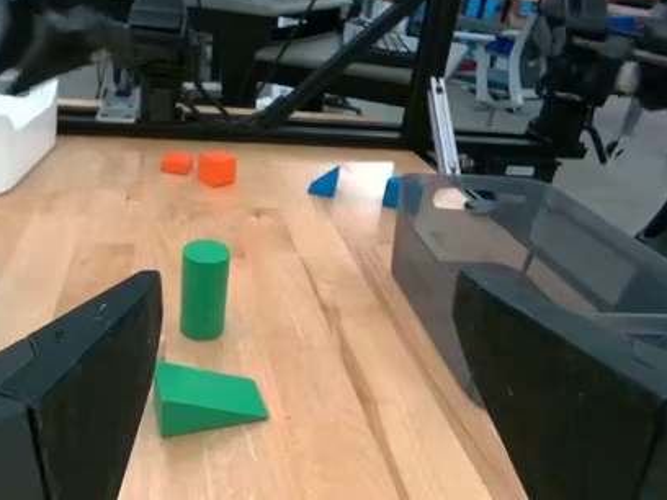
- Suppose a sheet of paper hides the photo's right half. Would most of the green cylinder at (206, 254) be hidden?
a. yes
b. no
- b. no
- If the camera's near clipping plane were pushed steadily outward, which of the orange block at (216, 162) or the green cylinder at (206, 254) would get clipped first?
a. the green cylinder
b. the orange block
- a. the green cylinder
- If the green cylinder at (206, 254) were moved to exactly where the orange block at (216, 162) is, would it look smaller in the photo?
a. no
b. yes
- b. yes
